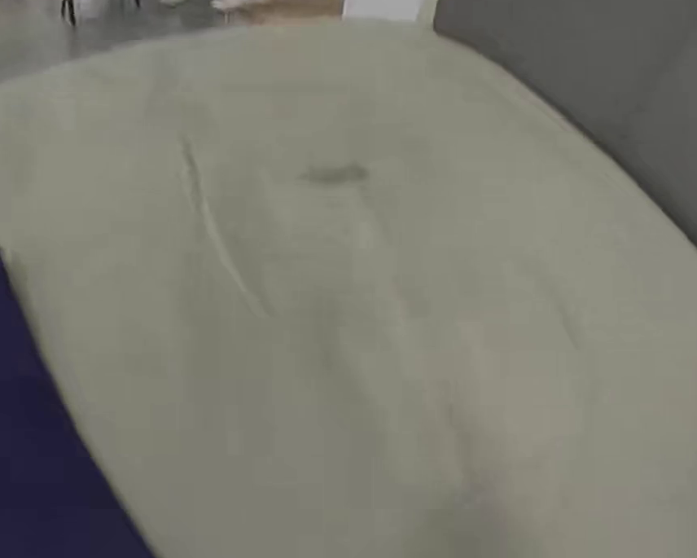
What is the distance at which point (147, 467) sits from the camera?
154mm

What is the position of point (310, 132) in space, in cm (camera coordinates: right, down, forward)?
(-2.8, -10.2, 31.6)

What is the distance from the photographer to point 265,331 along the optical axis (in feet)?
0.659

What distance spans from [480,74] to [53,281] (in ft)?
1.385

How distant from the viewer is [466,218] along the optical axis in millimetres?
276

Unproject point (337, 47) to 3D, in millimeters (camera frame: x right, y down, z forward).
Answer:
(-18, -232, 437)

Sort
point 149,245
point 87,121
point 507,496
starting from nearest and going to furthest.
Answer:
point 507,496 → point 149,245 → point 87,121

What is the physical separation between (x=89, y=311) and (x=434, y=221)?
188 mm

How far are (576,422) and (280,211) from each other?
0.615 feet

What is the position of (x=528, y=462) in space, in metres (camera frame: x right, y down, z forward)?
(0.076, 0.076, 0.174)

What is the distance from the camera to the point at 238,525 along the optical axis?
14.4 cm

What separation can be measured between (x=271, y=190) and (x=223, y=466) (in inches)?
6.32

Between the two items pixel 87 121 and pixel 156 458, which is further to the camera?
pixel 87 121

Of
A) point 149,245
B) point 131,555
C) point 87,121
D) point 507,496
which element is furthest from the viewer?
point 87,121

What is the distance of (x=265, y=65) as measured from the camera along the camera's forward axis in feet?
1.269

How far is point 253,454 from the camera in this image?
6.41 inches

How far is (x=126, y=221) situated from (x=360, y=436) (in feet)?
0.557

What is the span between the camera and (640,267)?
0.932ft

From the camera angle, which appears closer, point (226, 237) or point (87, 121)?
point (226, 237)

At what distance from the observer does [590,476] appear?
0.172 meters

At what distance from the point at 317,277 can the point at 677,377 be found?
214mm

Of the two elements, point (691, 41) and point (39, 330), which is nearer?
point (39, 330)

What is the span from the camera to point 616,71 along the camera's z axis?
1.136 feet
